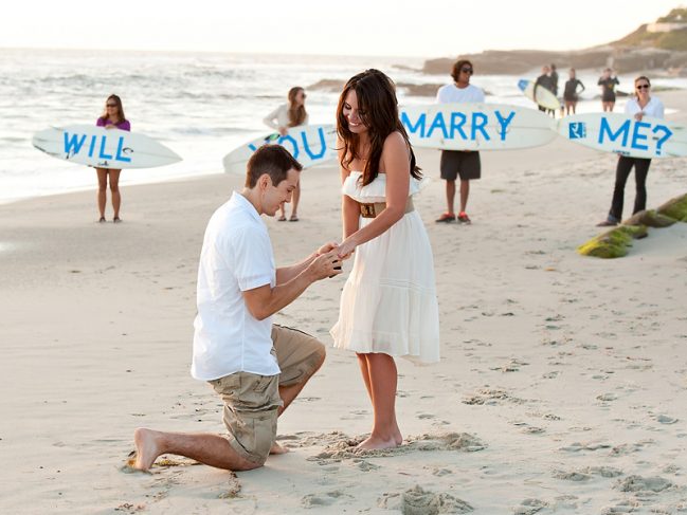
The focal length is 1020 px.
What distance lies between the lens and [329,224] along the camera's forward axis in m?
10.9

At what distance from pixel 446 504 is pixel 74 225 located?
7.98 meters

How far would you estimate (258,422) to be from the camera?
12.5 feet

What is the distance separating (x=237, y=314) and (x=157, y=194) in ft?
32.0

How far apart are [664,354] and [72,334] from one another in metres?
3.56

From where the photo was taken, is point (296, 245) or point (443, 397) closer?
point (443, 397)

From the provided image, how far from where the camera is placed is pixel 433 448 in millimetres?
4181

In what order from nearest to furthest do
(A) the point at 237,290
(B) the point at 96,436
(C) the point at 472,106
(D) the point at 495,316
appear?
(A) the point at 237,290 < (B) the point at 96,436 < (D) the point at 495,316 < (C) the point at 472,106

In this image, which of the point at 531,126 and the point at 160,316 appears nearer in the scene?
the point at 160,316

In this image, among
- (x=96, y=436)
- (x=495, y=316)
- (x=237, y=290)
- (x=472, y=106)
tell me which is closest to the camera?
(x=237, y=290)

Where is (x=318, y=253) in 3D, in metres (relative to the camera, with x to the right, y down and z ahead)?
(-0.10, -0.02, 3.96)

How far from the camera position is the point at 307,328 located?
6623mm

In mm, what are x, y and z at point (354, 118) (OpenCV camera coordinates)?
(43, -560, 4113)

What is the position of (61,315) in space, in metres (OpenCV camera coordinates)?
(-1.89, 0.39, 6.87)

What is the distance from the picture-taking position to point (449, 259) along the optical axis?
8.80m

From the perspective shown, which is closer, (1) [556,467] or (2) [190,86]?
(1) [556,467]

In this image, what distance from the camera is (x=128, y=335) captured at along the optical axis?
6.37m

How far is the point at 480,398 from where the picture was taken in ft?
16.6

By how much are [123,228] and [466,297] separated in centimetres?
447

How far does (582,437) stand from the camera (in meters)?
4.30

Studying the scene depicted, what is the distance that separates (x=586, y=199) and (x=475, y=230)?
2.59m

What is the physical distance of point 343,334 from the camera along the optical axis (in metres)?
4.27

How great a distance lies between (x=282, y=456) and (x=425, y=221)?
6746 millimetres
